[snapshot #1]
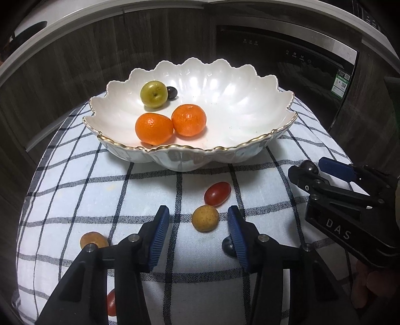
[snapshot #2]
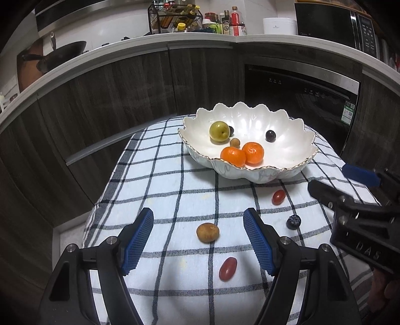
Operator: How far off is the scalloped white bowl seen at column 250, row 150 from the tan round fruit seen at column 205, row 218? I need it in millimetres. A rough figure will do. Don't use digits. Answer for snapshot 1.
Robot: Sixty-five millimetres
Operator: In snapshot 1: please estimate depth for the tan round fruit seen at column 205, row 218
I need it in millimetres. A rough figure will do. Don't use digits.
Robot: One hundred nineteen millimetres
